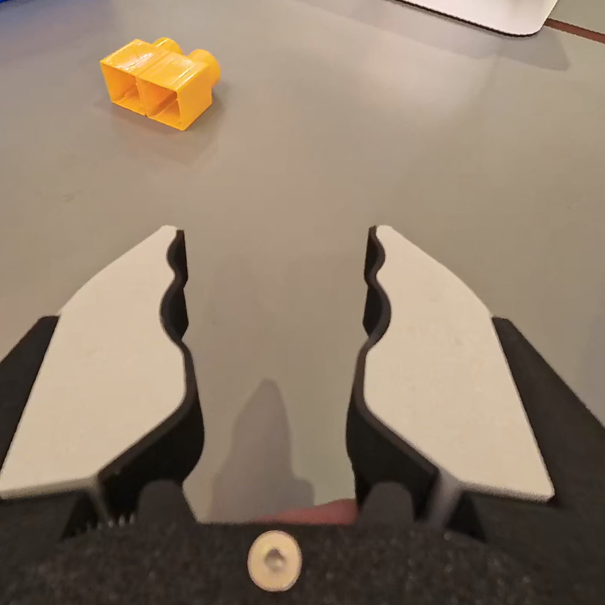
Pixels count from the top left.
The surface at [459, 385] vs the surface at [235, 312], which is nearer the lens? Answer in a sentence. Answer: Comparing how far the surface at [459, 385] and the surface at [235, 312] are from the camera, the nearer is the surface at [459, 385].
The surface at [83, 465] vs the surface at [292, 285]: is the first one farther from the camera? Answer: No
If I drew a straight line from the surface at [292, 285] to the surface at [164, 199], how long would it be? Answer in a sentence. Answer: As the crow flies, the surface at [292, 285] to the surface at [164, 199] is 9.8 centimeters.
